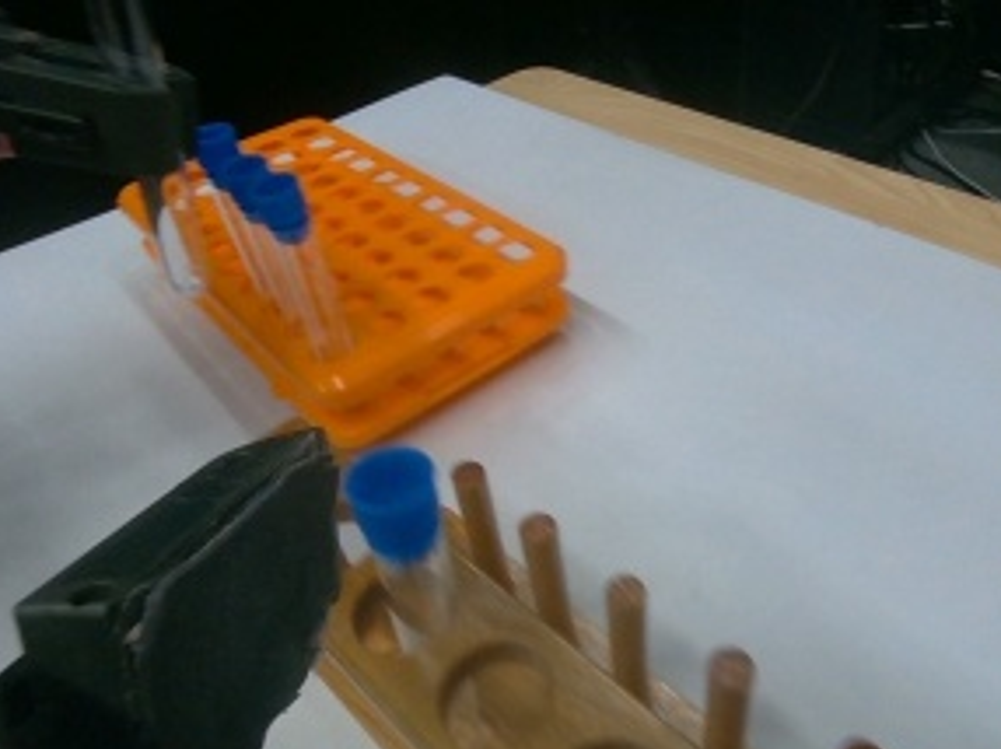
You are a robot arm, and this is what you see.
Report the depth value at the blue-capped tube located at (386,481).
0.137 meters
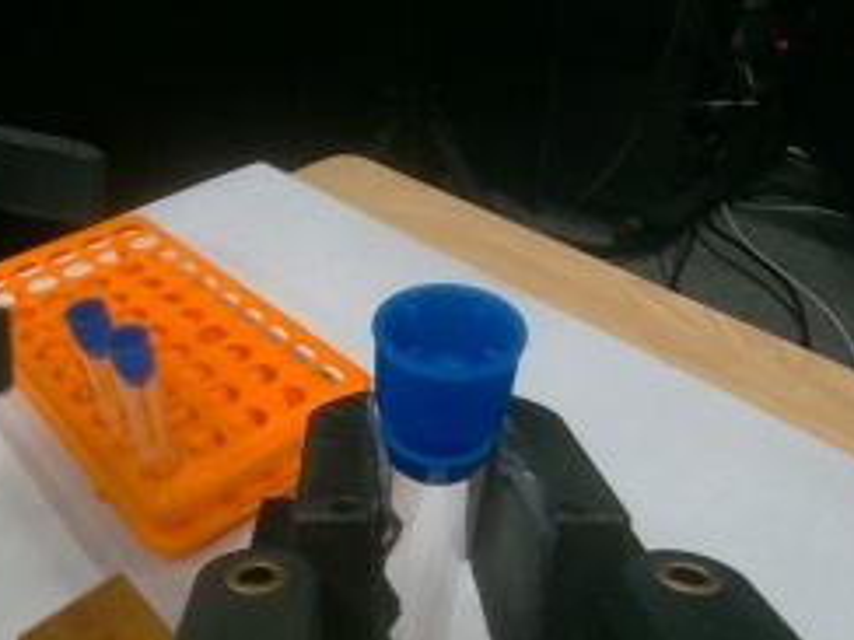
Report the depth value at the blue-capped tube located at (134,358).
0.272 meters
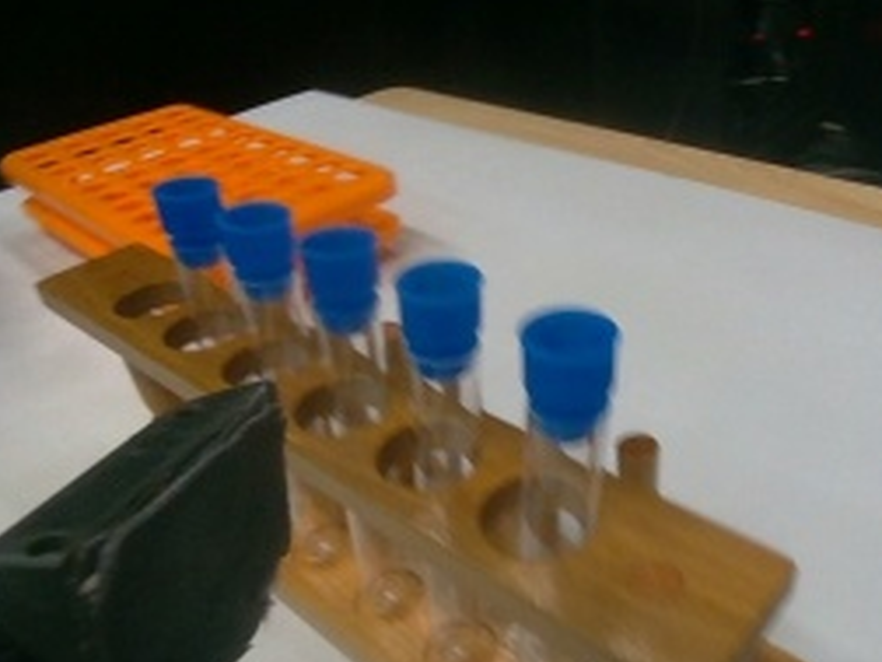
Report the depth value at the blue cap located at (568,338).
0.127 meters
